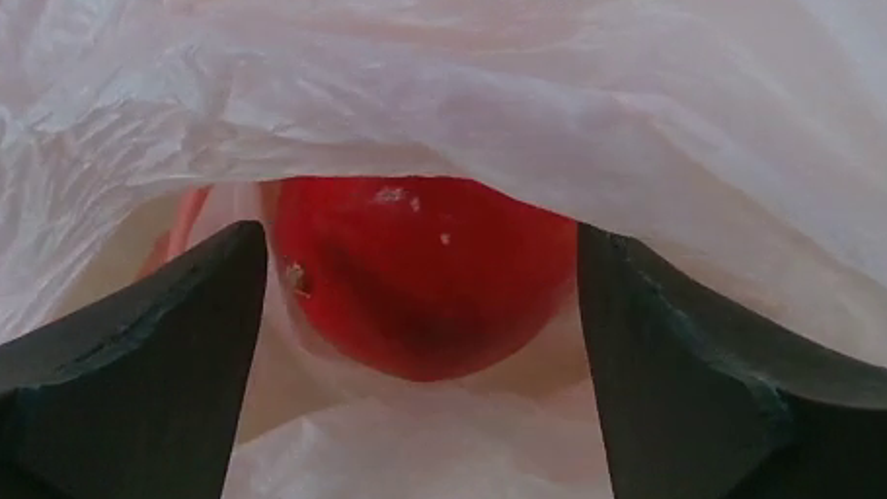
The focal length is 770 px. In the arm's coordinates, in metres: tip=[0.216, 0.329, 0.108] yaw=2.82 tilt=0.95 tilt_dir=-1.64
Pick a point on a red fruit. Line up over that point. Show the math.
Red fruit: pixel (427, 277)
Spot straight below the gripper: (419, 236)
Offset right in the picture ~ 0.002 m
Offset up in the picture ~ -0.008 m
Picture right, in the arm's axes = (cos(yaw), sin(yaw)) = (cos(2.82), sin(2.82)) = (-0.949, 0.316)
Picture up, in the arm's axes = (-sin(yaw), cos(yaw)) = (-0.316, -0.949)
Move = offset right * picture right + offset up * picture up = 0.002 * (-0.949, 0.316) + (-0.008) * (-0.316, -0.949) = (0.001, 0.008) m
New position = tip + move = (0.216, 0.329) + (0.001, 0.008) = (0.217, 0.337) m
Distance to move = sqrt(0.001**2 + 0.008**2) = 0.008 m
Lined up before moving (within 0.02 m)? 0.008 < 0.02, so yes
